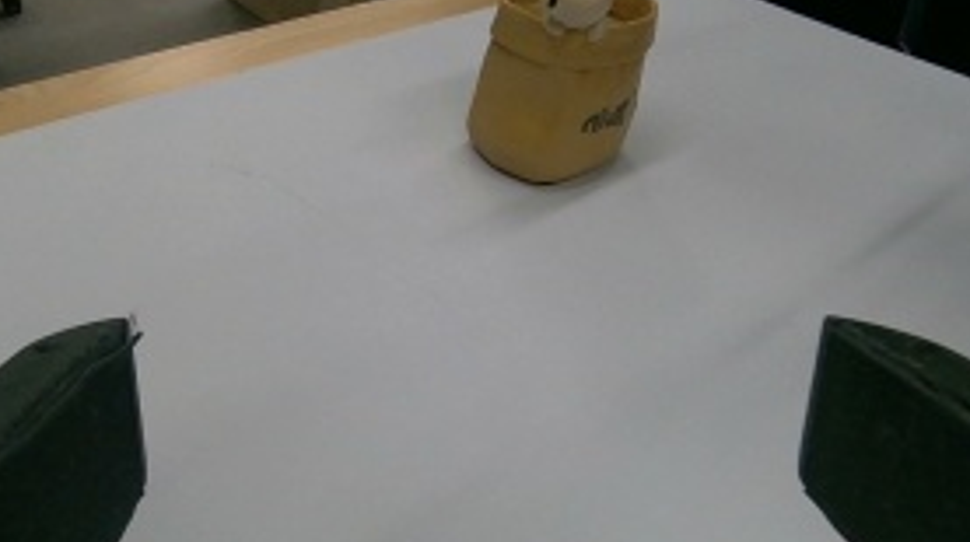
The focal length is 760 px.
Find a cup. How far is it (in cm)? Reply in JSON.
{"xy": [562, 82], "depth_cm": 33.7}
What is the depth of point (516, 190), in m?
0.369
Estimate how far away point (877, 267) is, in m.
0.335
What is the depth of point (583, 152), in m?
0.361
